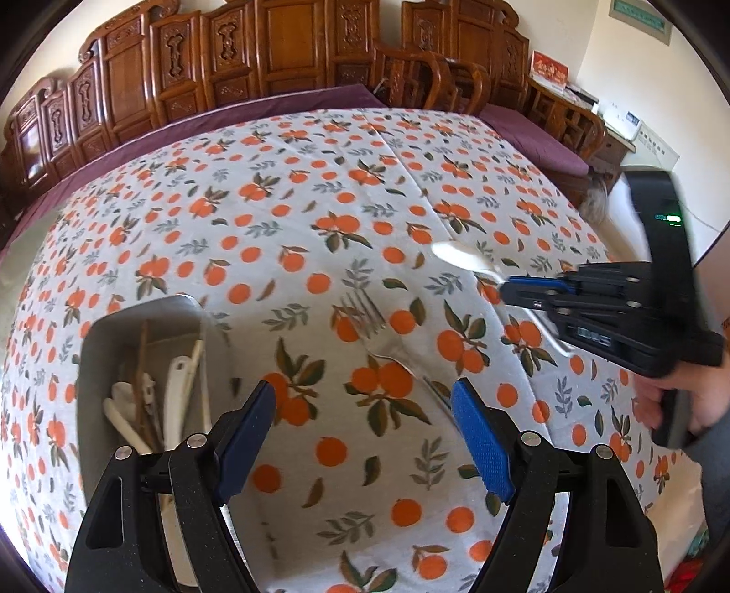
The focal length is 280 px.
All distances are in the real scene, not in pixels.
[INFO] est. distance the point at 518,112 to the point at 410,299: 1.429 m
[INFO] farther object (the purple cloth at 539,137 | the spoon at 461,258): the purple cloth
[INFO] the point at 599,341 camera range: 0.110 m
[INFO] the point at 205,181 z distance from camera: 0.314 m
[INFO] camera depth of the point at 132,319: 0.160 m
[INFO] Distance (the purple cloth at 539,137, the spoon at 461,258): 1.023 m
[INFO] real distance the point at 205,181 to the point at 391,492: 0.413 m
